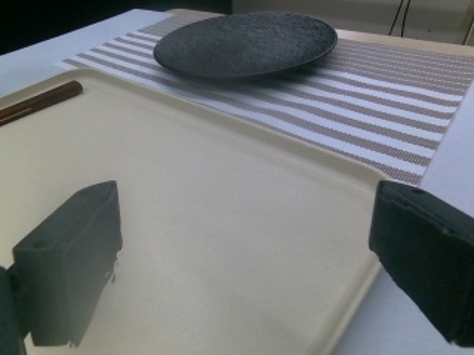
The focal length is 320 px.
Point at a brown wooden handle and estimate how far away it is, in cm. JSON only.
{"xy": [71, 89], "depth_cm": 34.0}
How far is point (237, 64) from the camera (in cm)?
35.2
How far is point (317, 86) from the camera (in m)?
0.31
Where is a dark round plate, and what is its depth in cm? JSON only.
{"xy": [248, 45], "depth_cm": 39.4}
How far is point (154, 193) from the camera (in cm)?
21.6
